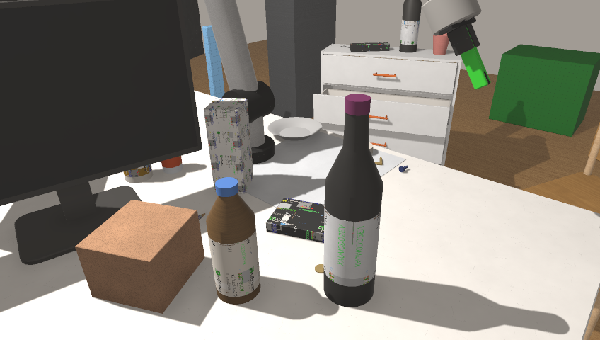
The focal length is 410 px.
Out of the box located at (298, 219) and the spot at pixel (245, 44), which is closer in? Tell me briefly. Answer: The box located at (298, 219), by the look of it.
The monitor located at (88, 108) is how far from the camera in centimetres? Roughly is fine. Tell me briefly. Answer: The depth is 72 cm.
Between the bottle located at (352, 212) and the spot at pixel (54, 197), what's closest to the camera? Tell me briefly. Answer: I'd say the bottle located at (352, 212).
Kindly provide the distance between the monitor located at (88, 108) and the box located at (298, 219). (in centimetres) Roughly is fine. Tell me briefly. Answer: It's about 42 cm.
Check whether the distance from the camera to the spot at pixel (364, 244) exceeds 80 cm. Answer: no
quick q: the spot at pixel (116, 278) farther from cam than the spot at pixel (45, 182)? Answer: no
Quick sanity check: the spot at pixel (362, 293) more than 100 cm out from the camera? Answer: no
